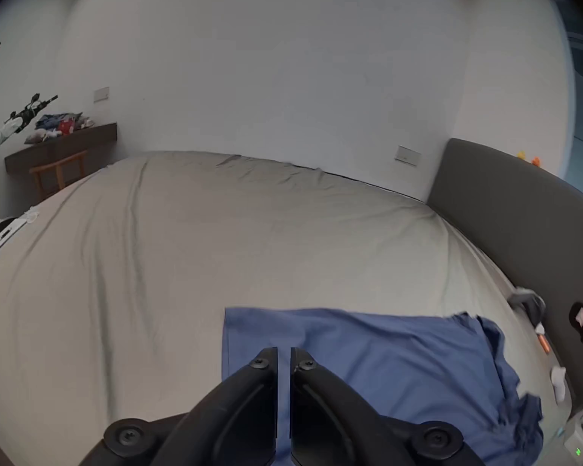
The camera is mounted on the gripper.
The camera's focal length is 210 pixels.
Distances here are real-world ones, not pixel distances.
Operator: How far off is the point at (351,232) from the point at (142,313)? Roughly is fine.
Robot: Approximately 0.55 meters.
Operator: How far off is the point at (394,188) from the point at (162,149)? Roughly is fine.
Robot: Approximately 1.55 meters.
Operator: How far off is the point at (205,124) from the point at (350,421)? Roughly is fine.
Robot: Approximately 1.41 meters.
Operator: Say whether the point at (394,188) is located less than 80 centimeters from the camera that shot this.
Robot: No.
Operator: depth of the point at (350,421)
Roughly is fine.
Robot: Approximately 0.04 meters.
